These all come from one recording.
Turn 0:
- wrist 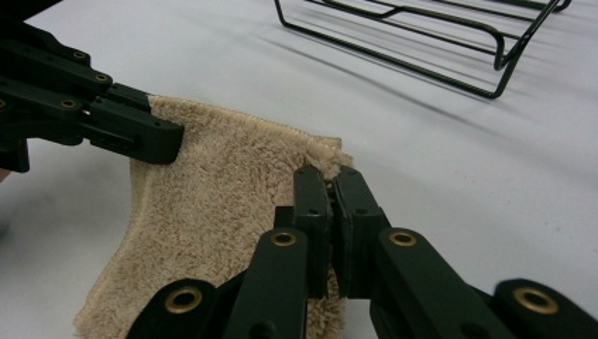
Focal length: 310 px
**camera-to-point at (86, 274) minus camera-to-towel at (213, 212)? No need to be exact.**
4 centimeters

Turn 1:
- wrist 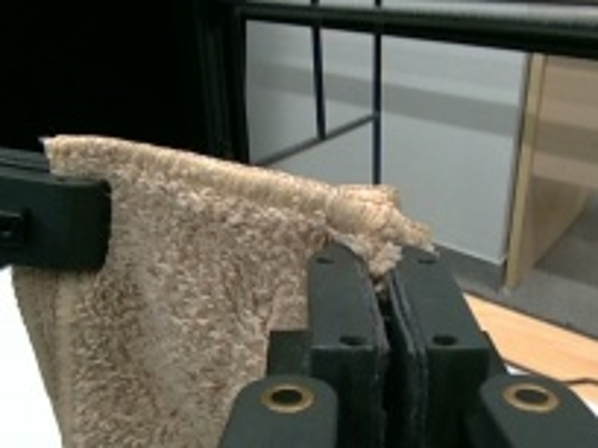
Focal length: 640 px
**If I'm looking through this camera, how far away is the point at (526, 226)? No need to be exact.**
158 centimeters

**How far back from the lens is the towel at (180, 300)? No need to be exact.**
15 centimeters

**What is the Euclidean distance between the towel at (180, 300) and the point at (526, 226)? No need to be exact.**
154 centimeters

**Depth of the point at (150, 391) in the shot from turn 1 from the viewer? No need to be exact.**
16 centimeters

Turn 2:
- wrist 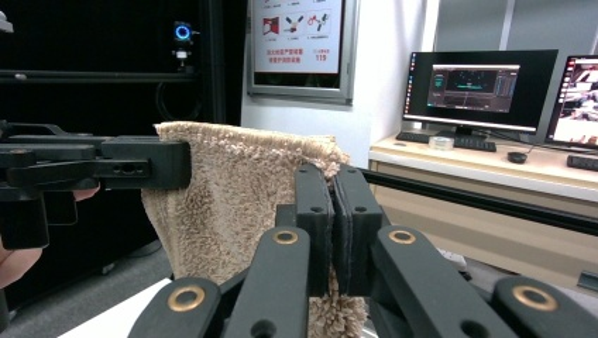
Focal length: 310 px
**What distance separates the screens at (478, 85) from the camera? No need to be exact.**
144 centimeters

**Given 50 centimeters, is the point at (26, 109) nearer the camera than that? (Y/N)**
N

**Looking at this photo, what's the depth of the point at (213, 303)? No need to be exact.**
5 centimeters

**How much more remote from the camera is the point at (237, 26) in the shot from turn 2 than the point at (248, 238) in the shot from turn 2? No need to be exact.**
119 centimeters

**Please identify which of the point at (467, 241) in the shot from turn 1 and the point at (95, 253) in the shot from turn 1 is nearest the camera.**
the point at (95, 253) in the shot from turn 1

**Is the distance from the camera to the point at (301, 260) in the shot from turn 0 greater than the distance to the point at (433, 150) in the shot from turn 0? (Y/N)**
N

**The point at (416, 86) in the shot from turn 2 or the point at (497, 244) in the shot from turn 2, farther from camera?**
the point at (416, 86) in the shot from turn 2

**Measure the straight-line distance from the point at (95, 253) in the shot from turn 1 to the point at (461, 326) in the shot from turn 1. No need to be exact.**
11 centimeters

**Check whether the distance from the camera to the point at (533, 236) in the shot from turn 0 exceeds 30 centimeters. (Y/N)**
N

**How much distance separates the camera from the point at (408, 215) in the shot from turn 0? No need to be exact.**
17 centimeters

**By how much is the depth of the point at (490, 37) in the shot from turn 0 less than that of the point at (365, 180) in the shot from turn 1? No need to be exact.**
153 centimeters

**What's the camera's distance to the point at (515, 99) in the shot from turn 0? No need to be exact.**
19 centimeters

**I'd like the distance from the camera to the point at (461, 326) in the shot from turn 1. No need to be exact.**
8 centimeters

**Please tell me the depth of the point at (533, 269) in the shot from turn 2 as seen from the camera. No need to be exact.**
116 centimeters

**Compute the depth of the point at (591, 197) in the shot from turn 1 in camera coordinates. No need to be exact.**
206 centimeters

